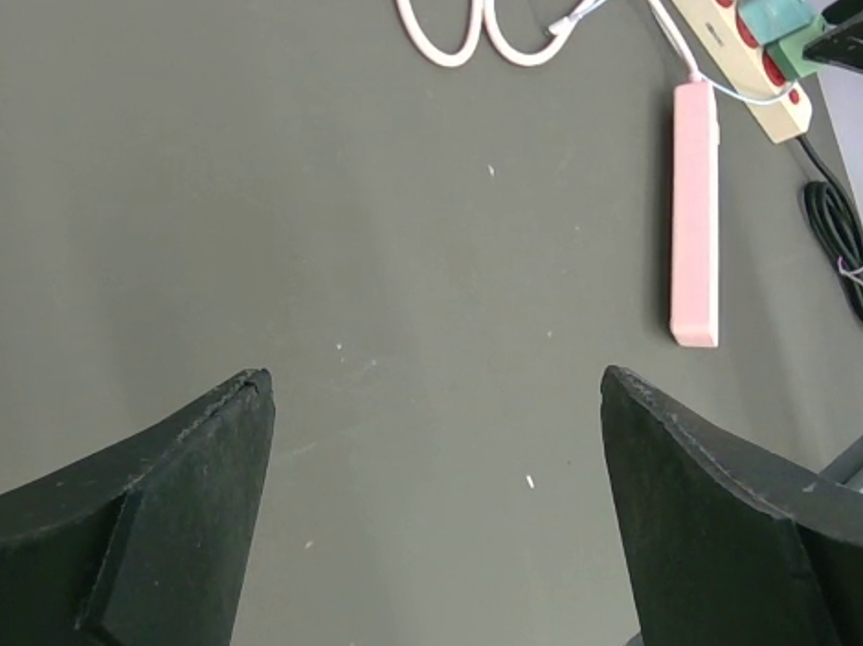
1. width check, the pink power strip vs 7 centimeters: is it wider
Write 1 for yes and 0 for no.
0
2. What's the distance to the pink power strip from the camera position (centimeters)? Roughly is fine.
53 centimeters.
